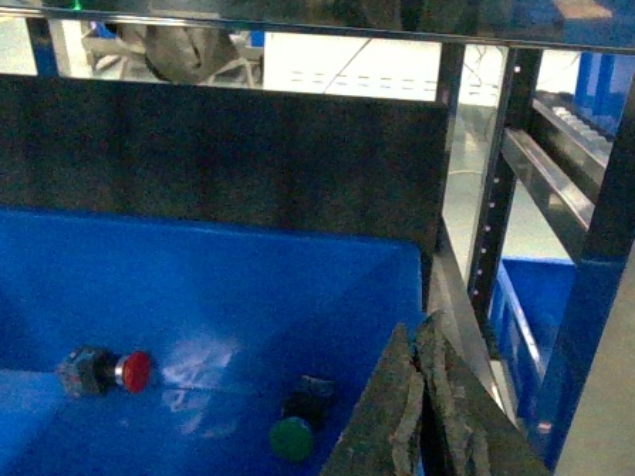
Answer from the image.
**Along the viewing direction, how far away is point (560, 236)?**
About 52.8 centimeters.

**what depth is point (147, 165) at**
About 49.6 centimeters.

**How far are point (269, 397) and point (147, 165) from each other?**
About 23.7 centimeters.

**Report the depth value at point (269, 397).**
About 54.3 centimeters.

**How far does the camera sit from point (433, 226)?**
About 47.9 centimeters.

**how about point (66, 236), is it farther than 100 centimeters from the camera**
No.

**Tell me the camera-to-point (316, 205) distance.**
About 48.7 centimeters.

